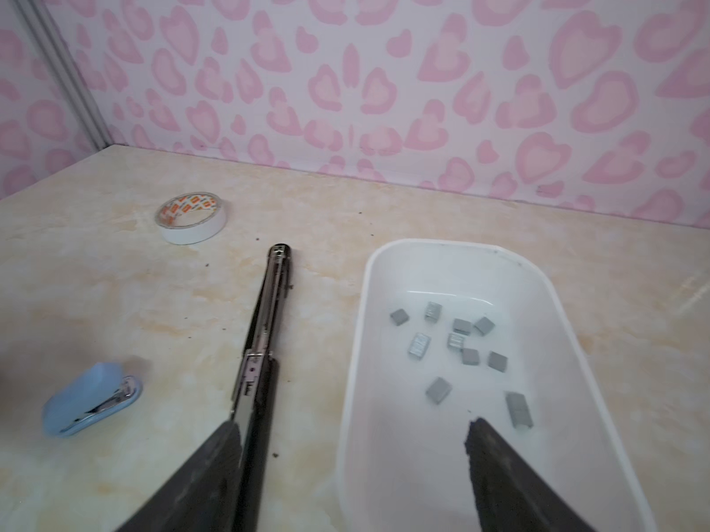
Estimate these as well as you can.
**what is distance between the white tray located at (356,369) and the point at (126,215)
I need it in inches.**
18.0

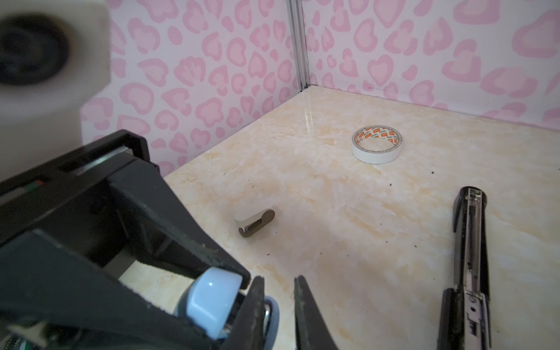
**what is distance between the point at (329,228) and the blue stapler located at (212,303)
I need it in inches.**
9.9

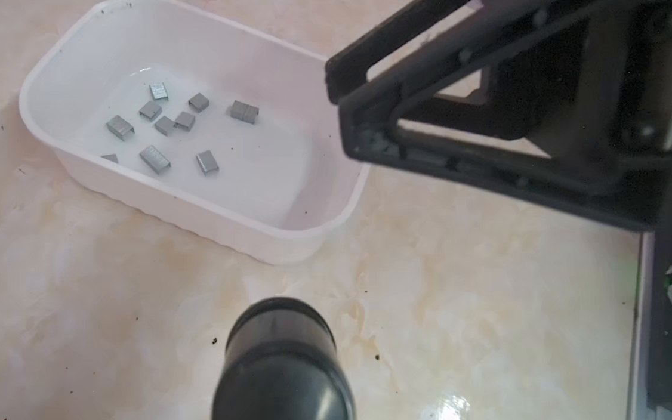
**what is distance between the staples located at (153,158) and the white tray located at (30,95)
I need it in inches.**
3.6

